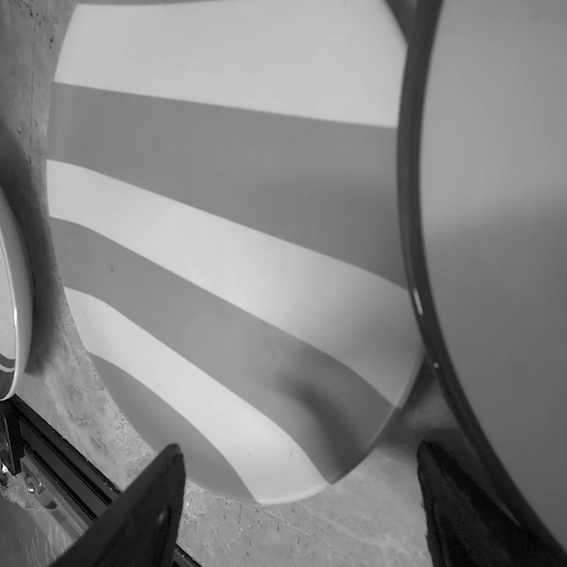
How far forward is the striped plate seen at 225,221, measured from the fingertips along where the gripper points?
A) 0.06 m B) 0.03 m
A
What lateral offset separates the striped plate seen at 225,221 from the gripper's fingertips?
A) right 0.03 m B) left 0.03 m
B
